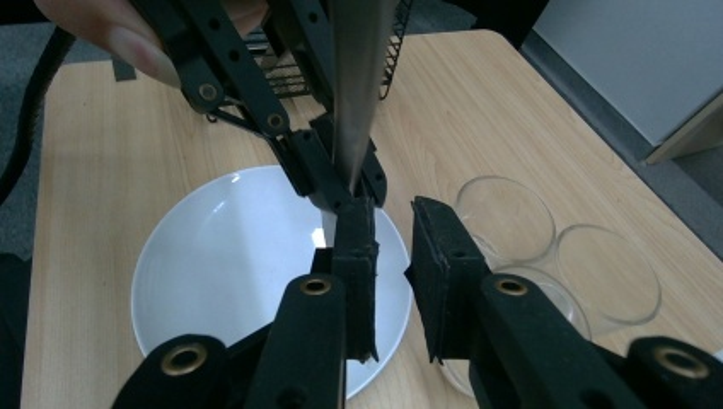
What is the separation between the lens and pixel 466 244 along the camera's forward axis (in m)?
0.08

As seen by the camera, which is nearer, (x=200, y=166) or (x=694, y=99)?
(x=200, y=166)

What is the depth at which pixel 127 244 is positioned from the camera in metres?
0.30

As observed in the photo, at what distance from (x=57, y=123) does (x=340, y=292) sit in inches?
16.54

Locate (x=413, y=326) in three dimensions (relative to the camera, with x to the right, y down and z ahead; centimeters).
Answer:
(4.2, 9.6, 29.2)

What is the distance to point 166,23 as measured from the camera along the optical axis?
0.11m

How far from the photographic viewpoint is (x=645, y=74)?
4.335 ft

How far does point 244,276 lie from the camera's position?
0.29 meters

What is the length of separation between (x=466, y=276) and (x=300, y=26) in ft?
0.35

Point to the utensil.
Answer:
(353, 94)

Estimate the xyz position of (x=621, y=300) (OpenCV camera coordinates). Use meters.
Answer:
(0.184, 0.068, 0.259)

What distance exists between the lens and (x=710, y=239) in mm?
1209

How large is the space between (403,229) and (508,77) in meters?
0.31

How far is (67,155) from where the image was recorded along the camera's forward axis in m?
0.34

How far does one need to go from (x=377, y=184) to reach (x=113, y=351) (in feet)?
0.76

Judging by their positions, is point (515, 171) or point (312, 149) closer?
point (312, 149)

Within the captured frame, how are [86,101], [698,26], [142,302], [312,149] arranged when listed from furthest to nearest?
1. [698,26]
2. [86,101]
3. [142,302]
4. [312,149]

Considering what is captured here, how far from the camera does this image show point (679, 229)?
0.40 metres
